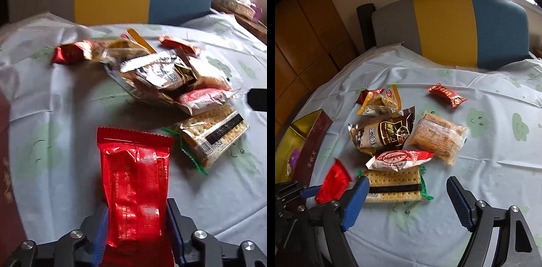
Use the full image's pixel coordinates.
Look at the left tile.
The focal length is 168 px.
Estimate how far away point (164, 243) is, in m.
0.102
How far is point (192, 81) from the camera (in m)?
0.187
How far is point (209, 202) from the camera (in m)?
0.140
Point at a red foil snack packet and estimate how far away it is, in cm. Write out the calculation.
Pixel: (136, 185)
Endpoints: (106, 201), (166, 201)
Apparent size = 166 − 106 = 60 px
Physical size ≈ 4.1 cm
Distance = focal length × physical size ÷ apparent size = 168 × 4.1 ÷ 60 = 11.5 cm
